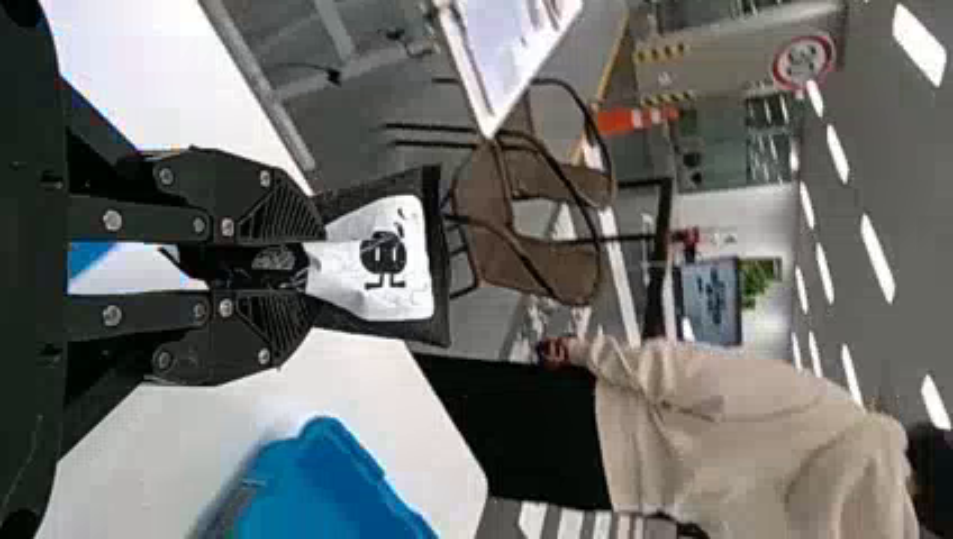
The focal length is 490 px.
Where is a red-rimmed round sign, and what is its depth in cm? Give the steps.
Pixel: (803, 64)
Endpoints: (794, 41), (813, 80)
Size in the image = sqrt((813 - 794)**2 + (80 - 41)**2) = 43 px
Actual size ~ 37.1 cm
Distance = focal length * actual size / size in the image = 490 * 37.1 / 43 = 422.8 cm
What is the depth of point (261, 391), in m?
0.453
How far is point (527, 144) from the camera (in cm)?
173.6
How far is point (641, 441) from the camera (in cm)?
107.8
